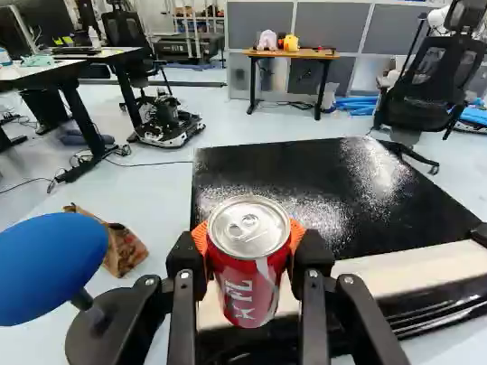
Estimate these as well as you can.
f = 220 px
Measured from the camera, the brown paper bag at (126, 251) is 1.028 m away.
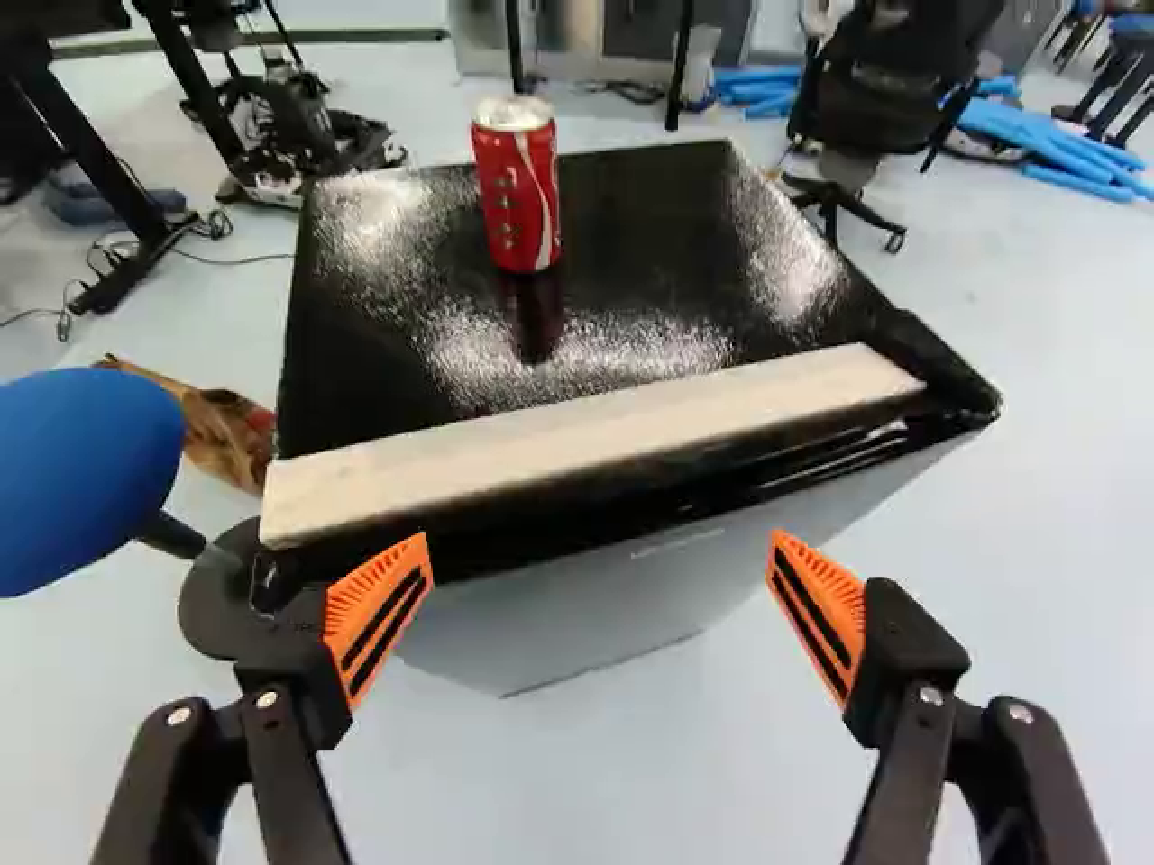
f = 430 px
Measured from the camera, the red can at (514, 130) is 0.274 m away.
